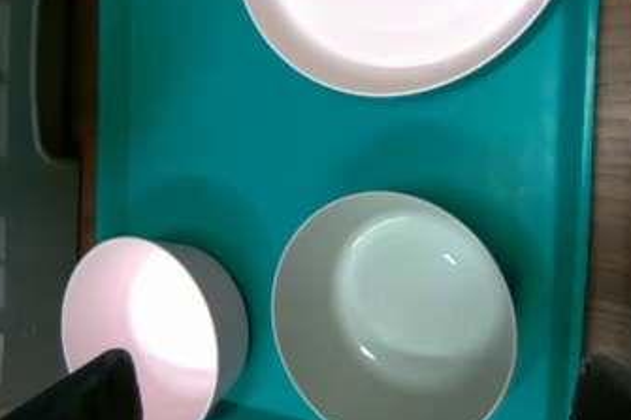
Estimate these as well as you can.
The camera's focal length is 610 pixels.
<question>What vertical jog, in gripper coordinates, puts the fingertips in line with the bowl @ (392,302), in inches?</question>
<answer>5.1 in down</answer>
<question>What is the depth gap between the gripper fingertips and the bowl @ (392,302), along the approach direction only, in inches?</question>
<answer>7.5 in</answer>
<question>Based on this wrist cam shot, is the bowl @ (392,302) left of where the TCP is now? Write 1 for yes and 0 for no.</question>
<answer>0</answer>
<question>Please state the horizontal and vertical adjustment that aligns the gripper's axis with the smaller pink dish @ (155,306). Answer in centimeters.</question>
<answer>12.7 cm to the left and 17.3 cm down</answer>
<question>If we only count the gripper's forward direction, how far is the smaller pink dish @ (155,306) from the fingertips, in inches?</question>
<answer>9.5 in</answer>
